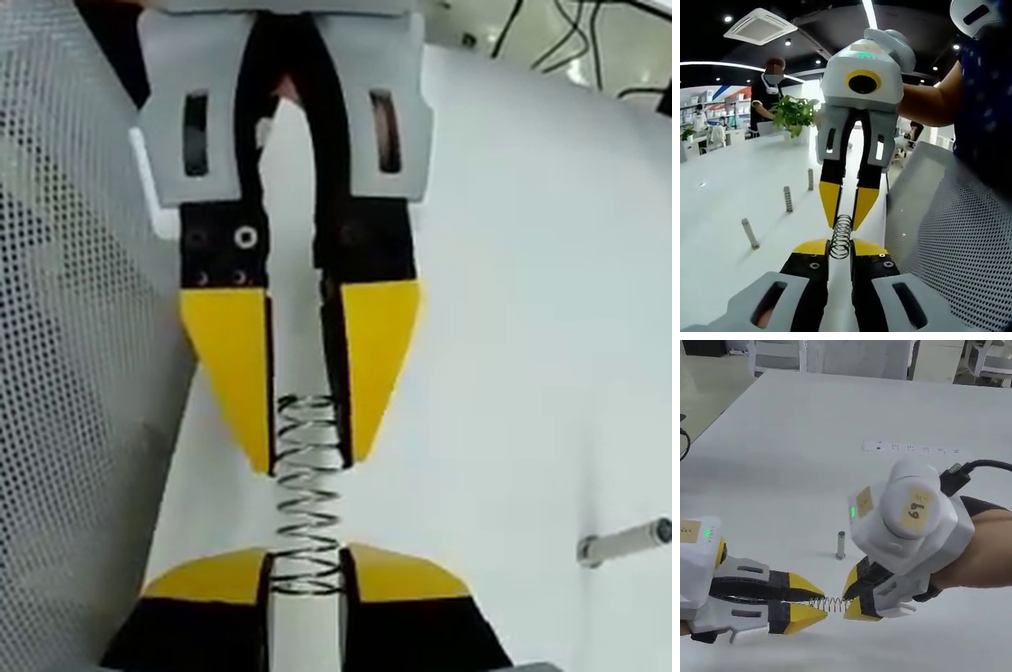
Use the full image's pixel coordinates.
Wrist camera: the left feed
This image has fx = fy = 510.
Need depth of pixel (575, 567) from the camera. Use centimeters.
Looks like 20.5 centimeters.
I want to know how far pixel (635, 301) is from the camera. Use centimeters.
Somewhere near 29.3 centimeters.
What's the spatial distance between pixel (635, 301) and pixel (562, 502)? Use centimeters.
roughly 15.1 centimeters
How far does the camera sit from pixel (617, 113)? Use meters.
The depth is 0.419 meters.
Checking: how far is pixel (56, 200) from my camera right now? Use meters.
Roughly 0.177 meters from the viewpoint.
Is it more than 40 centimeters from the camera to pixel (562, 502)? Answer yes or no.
no
